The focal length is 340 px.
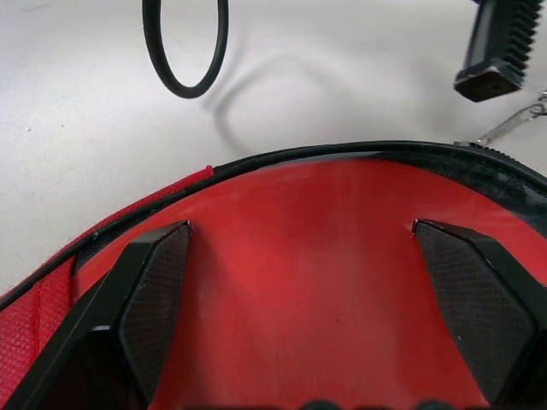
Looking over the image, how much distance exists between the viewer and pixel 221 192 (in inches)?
4.55

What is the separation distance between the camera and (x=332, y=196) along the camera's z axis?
117mm

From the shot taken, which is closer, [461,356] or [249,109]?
[461,356]

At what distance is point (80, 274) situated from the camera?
0.313 ft

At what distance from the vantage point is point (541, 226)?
4.62 inches

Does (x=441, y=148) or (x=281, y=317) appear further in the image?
(x=441, y=148)

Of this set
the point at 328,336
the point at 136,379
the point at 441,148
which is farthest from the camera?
the point at 441,148

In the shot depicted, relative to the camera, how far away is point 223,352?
89 mm

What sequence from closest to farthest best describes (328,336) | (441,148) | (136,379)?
(136,379), (328,336), (441,148)

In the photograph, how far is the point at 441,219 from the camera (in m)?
0.111

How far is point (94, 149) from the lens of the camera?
0.488 ft

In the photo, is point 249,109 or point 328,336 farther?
point 249,109

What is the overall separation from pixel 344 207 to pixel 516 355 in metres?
0.063

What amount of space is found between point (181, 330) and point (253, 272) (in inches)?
1.02

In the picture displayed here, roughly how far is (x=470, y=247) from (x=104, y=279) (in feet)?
0.263

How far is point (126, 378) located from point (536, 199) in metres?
0.141

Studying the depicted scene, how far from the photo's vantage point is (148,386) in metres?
0.068

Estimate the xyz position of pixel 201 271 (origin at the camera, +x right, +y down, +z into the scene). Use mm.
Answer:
(-20, 20, 102)

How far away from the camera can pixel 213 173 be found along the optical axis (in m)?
0.118

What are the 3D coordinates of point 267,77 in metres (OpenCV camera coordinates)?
(0.000, -0.068, 0.180)

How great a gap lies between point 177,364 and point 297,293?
37 millimetres

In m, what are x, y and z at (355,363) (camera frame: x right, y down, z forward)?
(0.023, 0.042, 0.089)

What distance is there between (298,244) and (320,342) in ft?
0.098
